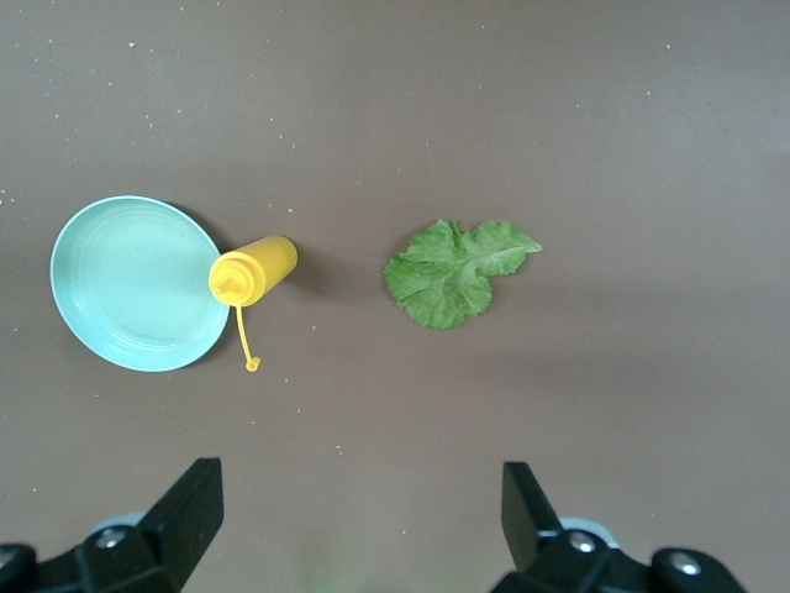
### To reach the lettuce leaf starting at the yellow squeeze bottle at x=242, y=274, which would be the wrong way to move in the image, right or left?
left

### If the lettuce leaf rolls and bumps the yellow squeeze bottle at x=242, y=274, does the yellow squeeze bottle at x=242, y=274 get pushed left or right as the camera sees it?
left

